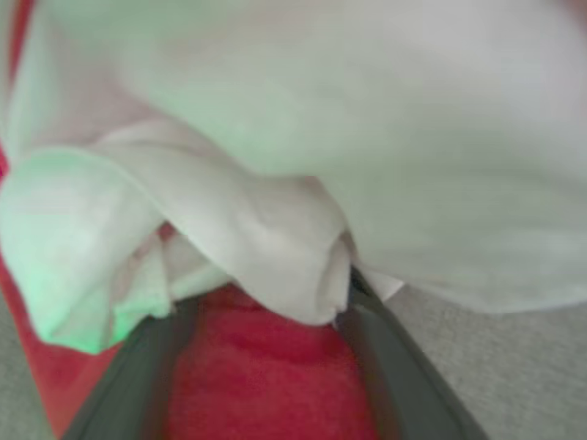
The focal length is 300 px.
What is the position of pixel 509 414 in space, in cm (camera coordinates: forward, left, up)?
(10.9, -7.5, -6.8)

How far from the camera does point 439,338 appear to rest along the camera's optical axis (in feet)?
0.367

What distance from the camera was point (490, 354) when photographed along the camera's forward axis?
0.112 metres

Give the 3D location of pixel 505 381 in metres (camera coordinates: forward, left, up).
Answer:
(0.111, -0.074, -0.057)

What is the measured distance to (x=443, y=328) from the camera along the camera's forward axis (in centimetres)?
11.3

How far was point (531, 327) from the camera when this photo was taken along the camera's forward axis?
115 mm

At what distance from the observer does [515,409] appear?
11.0 centimetres

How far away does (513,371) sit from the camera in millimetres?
112

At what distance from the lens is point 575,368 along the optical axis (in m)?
0.114

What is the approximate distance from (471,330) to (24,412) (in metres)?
0.169

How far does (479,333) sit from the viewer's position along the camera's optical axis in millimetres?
113

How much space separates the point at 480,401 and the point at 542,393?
2.4 centimetres

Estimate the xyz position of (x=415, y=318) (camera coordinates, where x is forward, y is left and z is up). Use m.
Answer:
(0.112, -0.043, -0.035)

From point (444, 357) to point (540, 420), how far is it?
0.041 m

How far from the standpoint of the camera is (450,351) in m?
0.112
